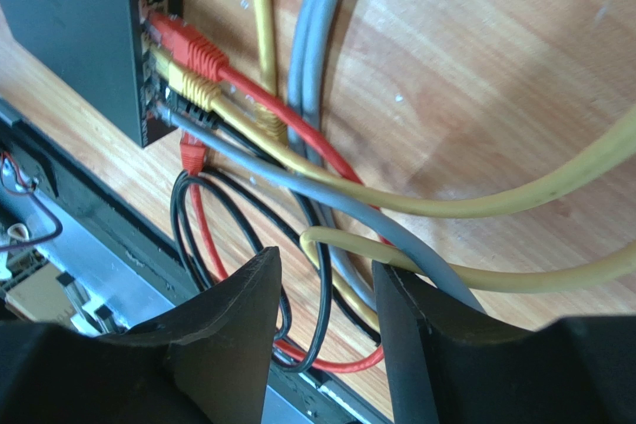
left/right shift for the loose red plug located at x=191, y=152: left: 7.6 centimetres
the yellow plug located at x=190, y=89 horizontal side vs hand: left
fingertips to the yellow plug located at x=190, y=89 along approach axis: 6.0 centimetres
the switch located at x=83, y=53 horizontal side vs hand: left
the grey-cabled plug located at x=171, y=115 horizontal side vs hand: left
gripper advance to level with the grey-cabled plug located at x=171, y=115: 7.0 centimetres
